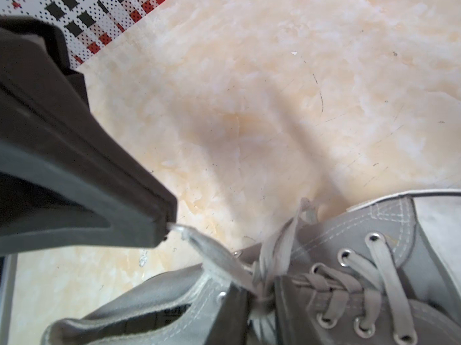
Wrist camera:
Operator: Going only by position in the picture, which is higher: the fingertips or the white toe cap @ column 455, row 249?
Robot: the white toe cap @ column 455, row 249
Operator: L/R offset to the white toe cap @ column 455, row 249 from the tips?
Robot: 8.9 cm to the right
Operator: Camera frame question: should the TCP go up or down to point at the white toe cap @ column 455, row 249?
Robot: up
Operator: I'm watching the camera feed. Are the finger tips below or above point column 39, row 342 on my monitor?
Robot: above
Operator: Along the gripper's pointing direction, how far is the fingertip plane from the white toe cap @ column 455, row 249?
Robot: 1.3 cm
